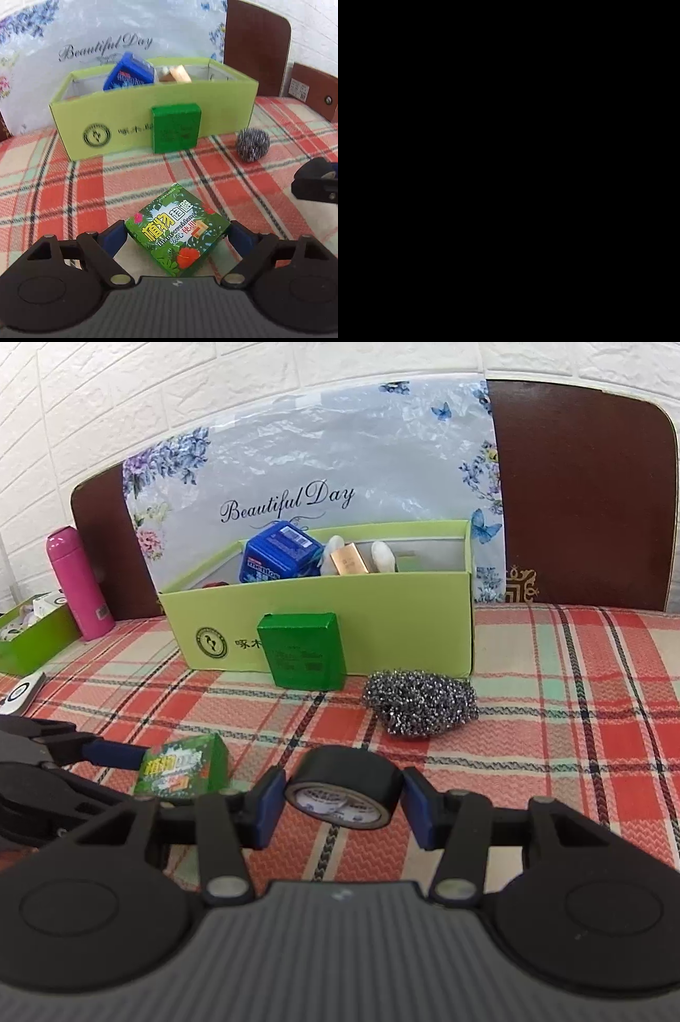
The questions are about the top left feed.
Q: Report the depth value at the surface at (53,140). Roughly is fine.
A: 28 cm.
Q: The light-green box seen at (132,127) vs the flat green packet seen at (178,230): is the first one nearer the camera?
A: No.
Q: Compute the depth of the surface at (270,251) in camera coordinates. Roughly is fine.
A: 8 cm.
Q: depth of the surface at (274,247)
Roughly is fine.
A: 8 cm.
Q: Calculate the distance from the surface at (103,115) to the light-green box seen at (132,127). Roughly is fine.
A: 4 cm.
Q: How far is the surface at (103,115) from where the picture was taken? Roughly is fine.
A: 21 cm.
